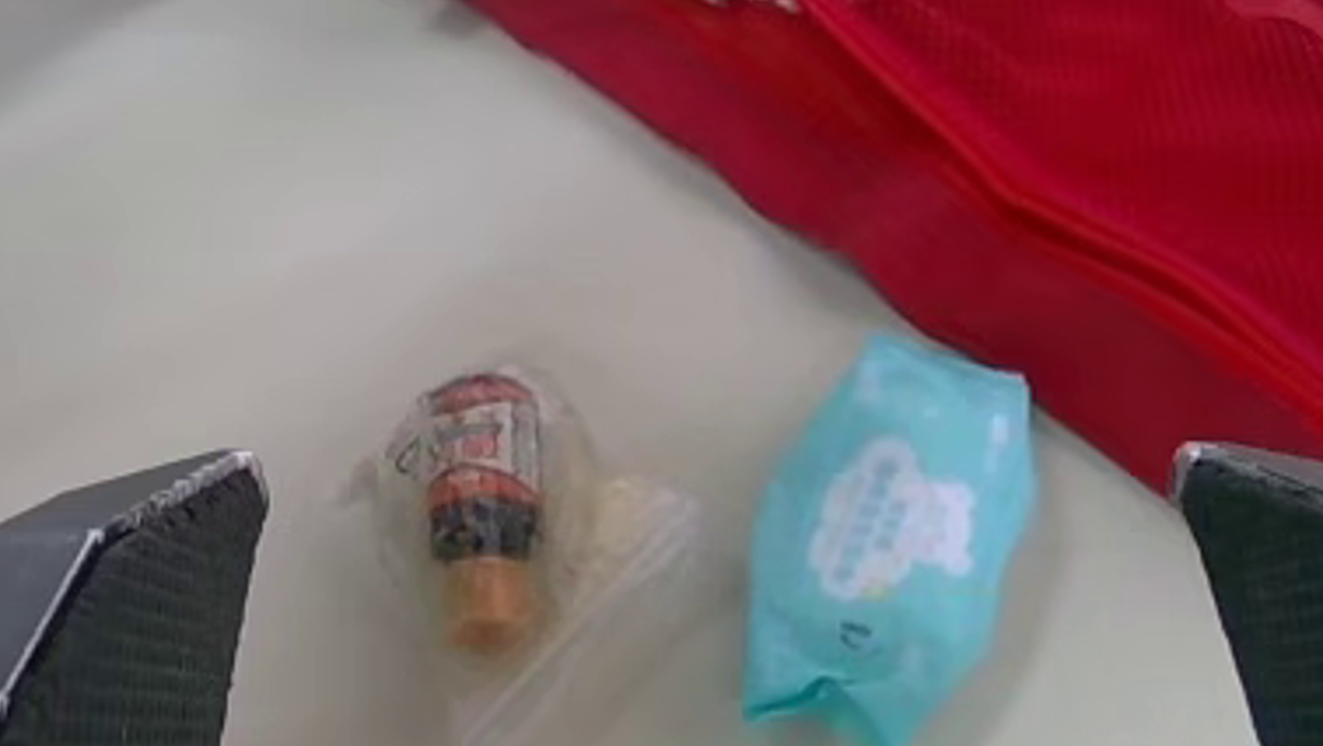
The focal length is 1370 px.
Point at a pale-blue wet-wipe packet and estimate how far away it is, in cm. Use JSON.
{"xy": [894, 516], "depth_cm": 28.5}
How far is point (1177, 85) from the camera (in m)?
0.372
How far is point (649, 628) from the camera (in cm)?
29.4
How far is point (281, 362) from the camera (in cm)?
34.3
